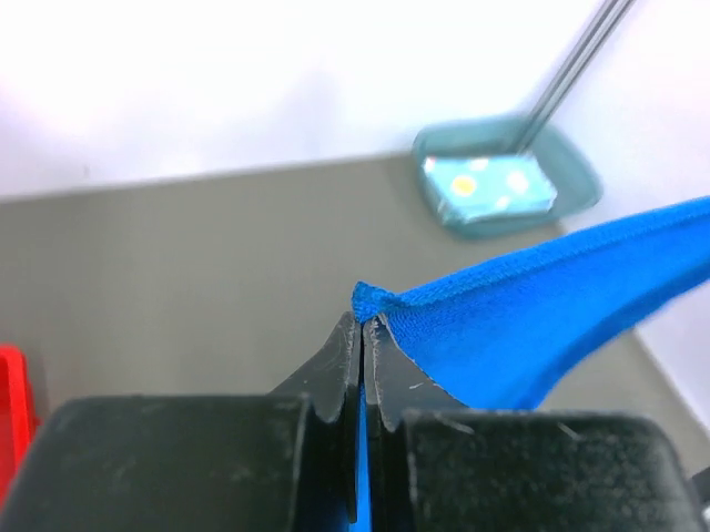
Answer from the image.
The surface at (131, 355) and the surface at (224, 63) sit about 41 centimetres from each other.
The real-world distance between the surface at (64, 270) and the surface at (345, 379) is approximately 65 centimetres.
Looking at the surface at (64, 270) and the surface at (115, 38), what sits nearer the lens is the surface at (115, 38).
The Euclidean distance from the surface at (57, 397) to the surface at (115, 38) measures 43 centimetres.
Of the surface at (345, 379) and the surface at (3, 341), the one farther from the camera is the surface at (3, 341).
